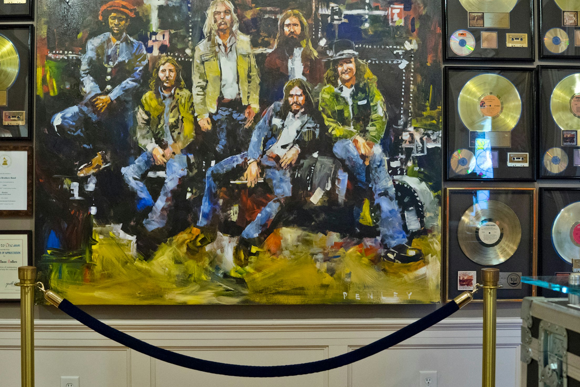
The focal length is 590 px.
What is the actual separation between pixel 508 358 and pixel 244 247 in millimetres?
1568

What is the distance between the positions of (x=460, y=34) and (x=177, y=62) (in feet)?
4.96

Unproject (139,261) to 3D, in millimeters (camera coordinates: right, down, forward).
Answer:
(-790, 356, 3001)

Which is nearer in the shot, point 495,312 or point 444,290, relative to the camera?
point 495,312

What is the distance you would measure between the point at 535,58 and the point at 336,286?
1629 mm

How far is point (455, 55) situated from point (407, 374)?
67.9 inches

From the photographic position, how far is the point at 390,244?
124 inches

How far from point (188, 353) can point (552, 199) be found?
83.3 inches

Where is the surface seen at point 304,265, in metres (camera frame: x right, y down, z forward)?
(0.07, 0.38, 3.09)

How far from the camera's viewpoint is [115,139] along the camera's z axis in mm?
3009

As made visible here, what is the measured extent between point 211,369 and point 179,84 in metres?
1.46

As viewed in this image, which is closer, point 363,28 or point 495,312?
point 495,312

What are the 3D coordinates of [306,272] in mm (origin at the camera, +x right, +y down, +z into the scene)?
(82, 420, 3093)

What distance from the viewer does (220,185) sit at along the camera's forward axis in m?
3.05

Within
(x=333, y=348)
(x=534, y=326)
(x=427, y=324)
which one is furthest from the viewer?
(x=333, y=348)

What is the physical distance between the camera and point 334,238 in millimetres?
3111

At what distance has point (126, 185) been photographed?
3.01 meters

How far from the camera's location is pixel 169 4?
3.06 meters

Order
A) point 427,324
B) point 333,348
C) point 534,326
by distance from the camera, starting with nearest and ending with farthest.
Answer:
point 534,326 → point 427,324 → point 333,348

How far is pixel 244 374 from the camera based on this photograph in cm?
252

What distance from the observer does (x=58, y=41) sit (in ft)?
9.82

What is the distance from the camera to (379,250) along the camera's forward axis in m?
3.14

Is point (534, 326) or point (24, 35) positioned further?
point (24, 35)
